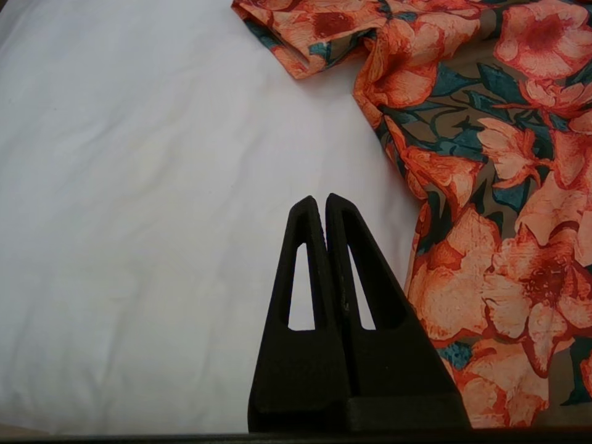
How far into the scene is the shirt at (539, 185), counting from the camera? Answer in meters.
0.323 meters
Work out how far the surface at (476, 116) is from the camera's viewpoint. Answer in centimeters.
35.5 centimeters
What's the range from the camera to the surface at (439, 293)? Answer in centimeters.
29.1 centimeters
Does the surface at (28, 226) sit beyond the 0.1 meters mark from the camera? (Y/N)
Y
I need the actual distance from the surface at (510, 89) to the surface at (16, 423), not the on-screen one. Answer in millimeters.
503 millimeters
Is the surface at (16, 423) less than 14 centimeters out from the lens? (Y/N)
N
